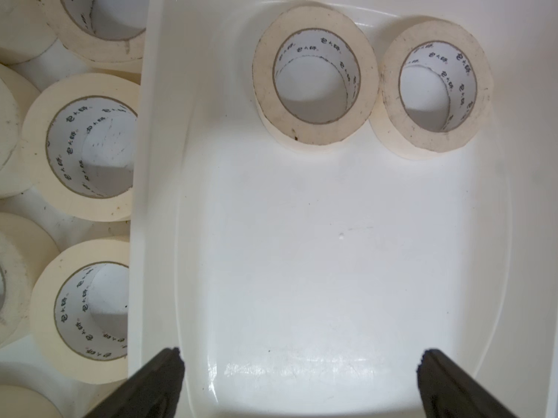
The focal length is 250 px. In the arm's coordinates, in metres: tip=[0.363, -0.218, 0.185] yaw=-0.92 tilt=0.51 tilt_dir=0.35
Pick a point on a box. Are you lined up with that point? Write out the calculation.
Box: at (331, 250)
Going straight down, the gripper lands at: (275, 274)
Offset right in the picture ≈ 0.059 m
Offset up in the picture ≈ 0.022 m
Picture right, in the arm's axes = (cos(yaw), sin(yaw)) = (cos(-0.92), sin(-0.92)) = (0.606, -0.796)
Picture up, in the arm's axes = (-sin(yaw), cos(yaw)) = (0.796, 0.606)
Move = offset right × picture right + offset up × picture up = 0.059 × (0.606, -0.796) + 0.022 × (0.796, 0.606) = (0.053, -0.034) m
Target = tip + move = (0.363, -0.218) + (0.053, -0.034) = (0.416, -0.252) m
Length of the move = √(0.053² + (-0.034)²) = 0.063 m
Lined up (within 0.02 m)? 0.063 ≥ 0.02, so no
